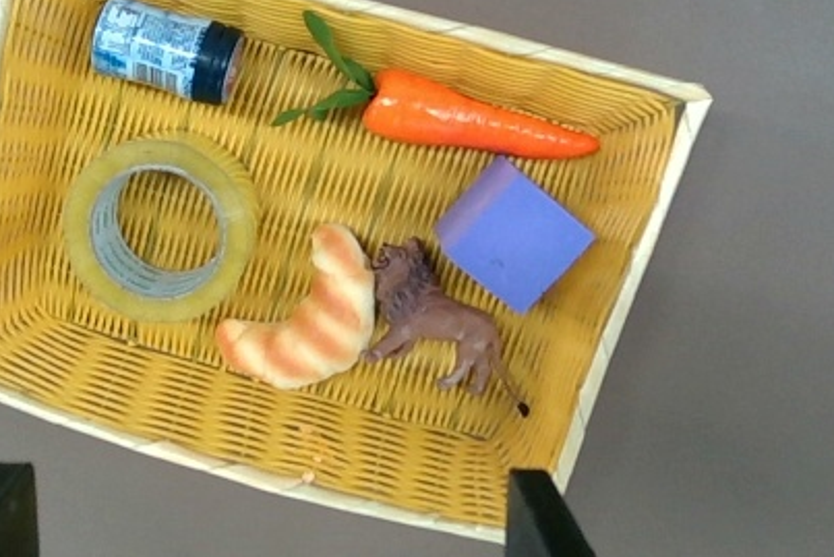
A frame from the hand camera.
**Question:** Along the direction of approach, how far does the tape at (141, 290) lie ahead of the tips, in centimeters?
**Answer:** 32 centimeters or so.

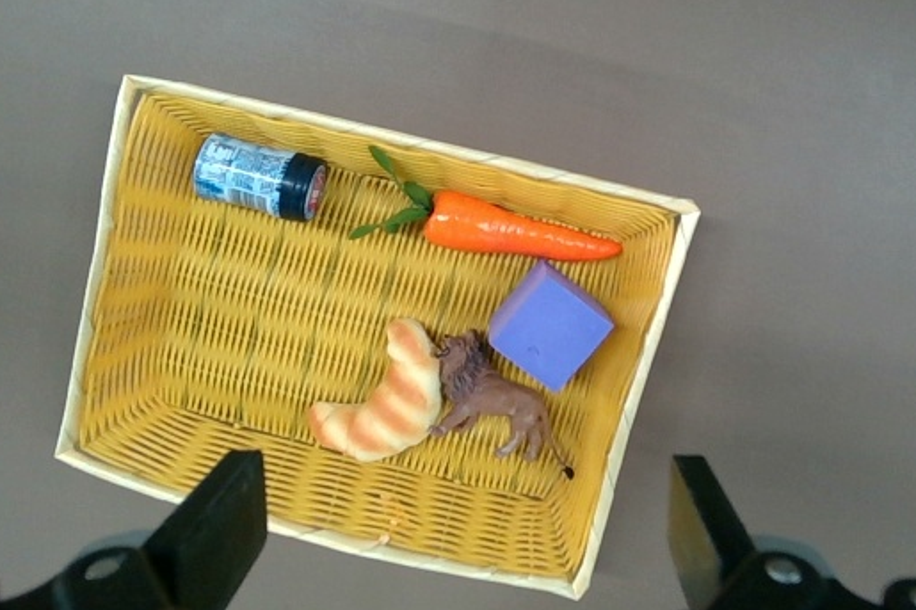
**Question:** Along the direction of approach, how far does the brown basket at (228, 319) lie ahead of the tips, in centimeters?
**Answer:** 36 centimeters or so.

